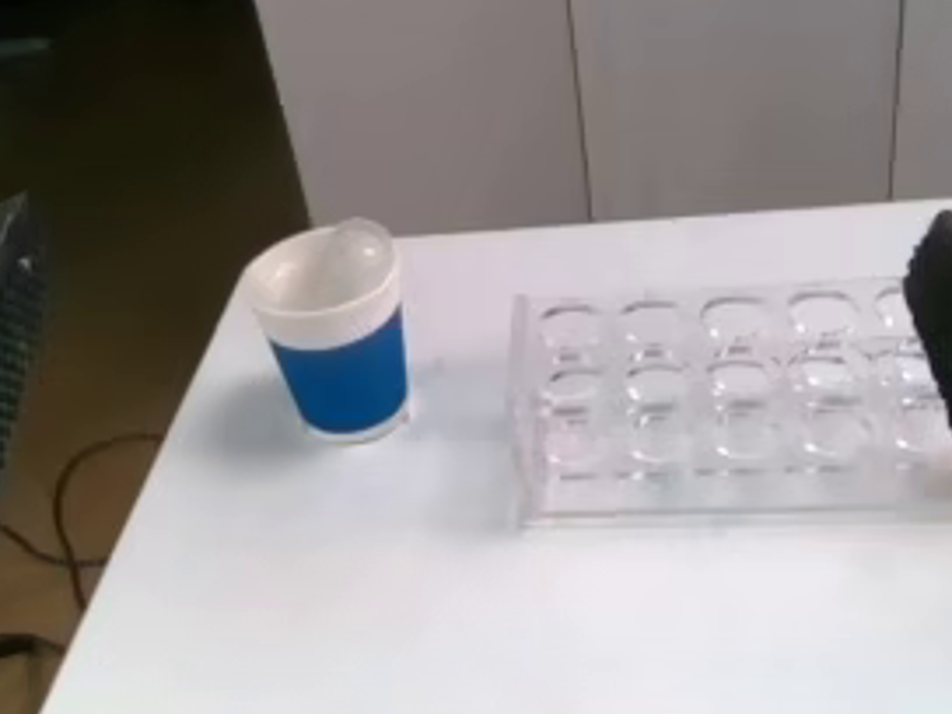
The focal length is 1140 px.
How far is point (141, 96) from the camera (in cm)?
304.5
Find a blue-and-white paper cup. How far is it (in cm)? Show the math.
Pixel: (327, 274)
Opposite edges: (304, 236), (391, 427)
Span in pixels = √((391 - 304)² + (427 - 236)²) = 210 px
Physical span ≈ 10.8 cm
Distance = focal length × physical span / span in pixels = 1140 × 10.8 / 210 = 58.6 cm
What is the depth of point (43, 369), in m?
2.10
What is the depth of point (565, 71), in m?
1.50
